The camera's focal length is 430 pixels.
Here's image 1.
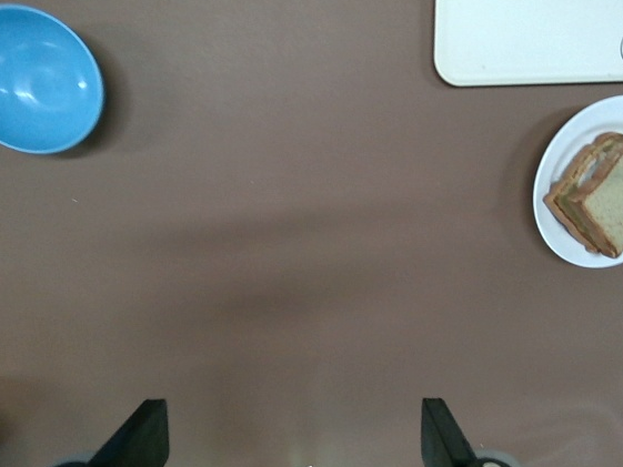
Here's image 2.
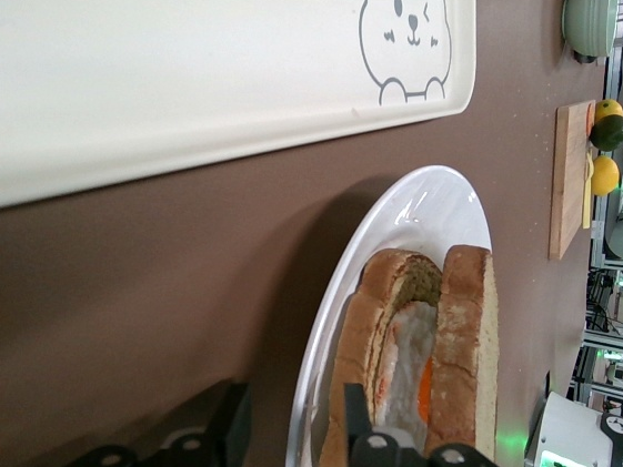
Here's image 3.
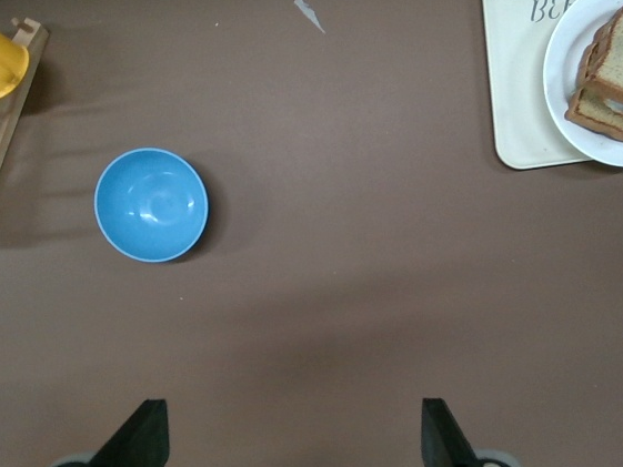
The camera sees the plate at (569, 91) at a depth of 531 mm.
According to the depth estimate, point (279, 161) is 550 mm from the camera.
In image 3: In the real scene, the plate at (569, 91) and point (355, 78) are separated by 271 mm, point to point.
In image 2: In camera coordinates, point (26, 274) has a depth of 102 mm.
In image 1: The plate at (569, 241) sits 569 mm from the camera.
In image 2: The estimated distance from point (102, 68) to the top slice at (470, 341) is 157 mm.
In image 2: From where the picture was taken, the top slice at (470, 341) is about 171 mm away.
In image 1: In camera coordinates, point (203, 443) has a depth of 600 mm.
